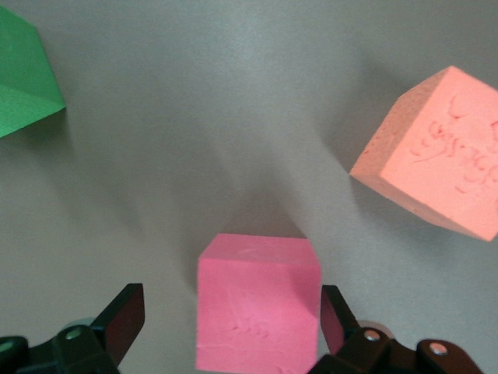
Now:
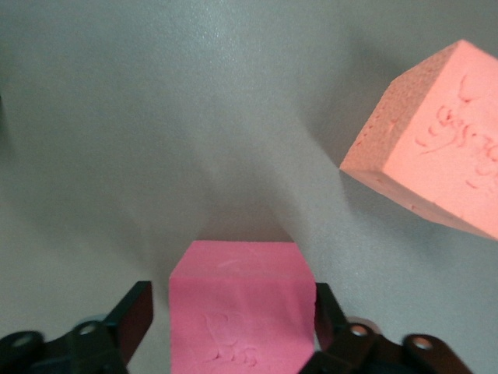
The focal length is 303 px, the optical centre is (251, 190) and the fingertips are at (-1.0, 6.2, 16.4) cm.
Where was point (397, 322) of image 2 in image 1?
[401, 317]
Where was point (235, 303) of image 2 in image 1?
[252, 283]
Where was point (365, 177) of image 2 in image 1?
[370, 181]
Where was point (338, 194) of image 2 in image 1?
[348, 197]
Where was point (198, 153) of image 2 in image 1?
[225, 157]
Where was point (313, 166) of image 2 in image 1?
[325, 171]
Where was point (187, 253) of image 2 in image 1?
[213, 242]
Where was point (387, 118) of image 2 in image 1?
[390, 131]
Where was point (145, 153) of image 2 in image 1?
[180, 157]
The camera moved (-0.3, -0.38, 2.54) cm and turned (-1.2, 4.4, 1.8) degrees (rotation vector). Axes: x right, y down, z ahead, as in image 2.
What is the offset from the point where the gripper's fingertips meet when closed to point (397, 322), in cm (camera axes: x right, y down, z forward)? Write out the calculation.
Match in image 1: (401, 317)
Lens distortion: small
Corrected for the turn = (401, 317) rotated by (1.2, -4.4, -1.8) degrees = (376, 301)
Disparity in x = 376 - 397 = -21 px
Pixels from centre = 376 - 251 = 125 px
Depth = (focal length * move right - pixels from centre * move ahead) / disparity = (303 * (-0.3) - 125 * 2.54) / (-21) = (-90.9 - 317.5) / (-21) = -408.4 / (-21) = 19.4 cm
Right of the camera = (x - centre x) * depth / focal length = (397 - 251) * 19.4 / 303 = 9.3 cm
Down from the camera = (y - centre y) * depth / focal length = (322 - 190) * 19.4 / 303 = 8.5 cm
From the fingertips = (right, down, depth) - fingertips = (9.3, 8.5, 19.4) - (-1.0, 6.2, 16.4) = (10.3, 2.3, 3.0) cm
Is that point where the fingertips would close? no
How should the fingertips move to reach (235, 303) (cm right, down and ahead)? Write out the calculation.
Match in image 1: (252, 283)
Lens distortion: small
Corrected for the turn = (252, 283) rotated by (1.2, -4.4, -1.8) degrees = (232, 277)
Disparity in y = 277 - 303 = -26 px
Pixels from centre = 277 - 190 = 87 px
Depth = (focal length * move down - pixels from centre * move ahead) / disparity = (303 * (-0.38) - 87 * 2.54) / (-26) = (-115.14 - 220.98) / (-26) = -336.12 / (-26) = 12.9 cm
Right of the camera = (x - centre x) * depth / focal length = (235 - 251) * 12.9 / 303 = -0.7 cm
Down from the camera = (y - centre y) * depth / focal length = (303 - 190) * 12.9 / 303 = 4.8 cm
From the fingertips = (right, down, depth) - fingertips = (-0.7, 4.8, 12.9) - (-1.0, 6.2, 16.4) = (0.3, -1.4, -3.5) cm
Is that point where the fingertips would close? maybe
